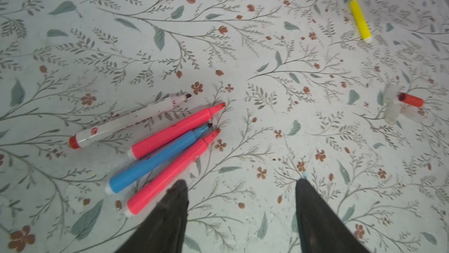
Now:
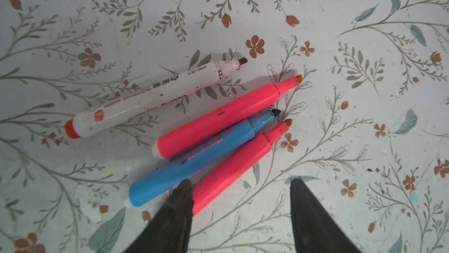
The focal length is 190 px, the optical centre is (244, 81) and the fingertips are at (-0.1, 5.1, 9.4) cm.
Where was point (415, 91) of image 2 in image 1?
[297, 109]
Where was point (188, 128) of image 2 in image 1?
[152, 138]
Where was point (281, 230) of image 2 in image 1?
[217, 207]
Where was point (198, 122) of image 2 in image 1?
[159, 134]
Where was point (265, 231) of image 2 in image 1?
[206, 208]
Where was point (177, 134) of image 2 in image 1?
[145, 142]
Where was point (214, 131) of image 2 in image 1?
[170, 139]
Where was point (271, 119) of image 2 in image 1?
[207, 129]
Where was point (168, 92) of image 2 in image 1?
[140, 115]
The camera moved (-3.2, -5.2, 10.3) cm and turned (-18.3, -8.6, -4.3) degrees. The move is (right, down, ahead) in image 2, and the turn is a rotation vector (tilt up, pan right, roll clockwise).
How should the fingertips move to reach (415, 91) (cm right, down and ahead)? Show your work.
Match in image 1: (297, 109)
Lens distortion: small
With the camera's turn undone = (297, 109) rotated by (18.3, 8.6, 4.3) degrees = (330, 53)
Shift in x = 330 - 415 = -85 px
Pixels from centre = 330 - 244 = 86 px
Depth = (focal length · move right - pixels from centre · move ahead) / shift = (190 · (-3.2) - 86 · 10.3) / (-85) = (-608 - 885.8) / (-85) = -1493.8 / (-85) = 17.6 cm
Right of the camera ≈ 16.0 cm
Down from the camera ≈ 0.9 cm
From the fingertips = (right, down, depth) - fingertips = (16.0, 0.9, 17.6) - (-0.1, 5.1, 9.4) = (16.1, -4.2, 8.2) cm
Between the fingers? no
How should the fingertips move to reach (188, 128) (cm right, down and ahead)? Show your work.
Match in image 1: (152, 138)
Lens distortion: small
With the camera's turn undone = (152, 138) rotated by (18.3, 8.6, 4.3) degrees = (186, 69)
Shift in y = 69 - 128 = -59 px
Pixels from centre = 69 - 81 = -12 px
Depth = (focal length · move down - pixels from centre · move ahead) / shift = (190 · (-5.2) - (-12) · 10.3) / (-59) = (-988 - (-123.6)) / (-59) = -864.4 / (-59) = 14.7 cm
Right of the camera ≈ -4.2 cm
Down from the camera ≈ 3.4 cm
From the fingertips = (right, down, depth) - fingertips = (-4.2, 3.4, 14.7) - (-0.1, 5.1, 9.4) = (-4.1, -1.7, 5.3) cm
Between the fingers? no
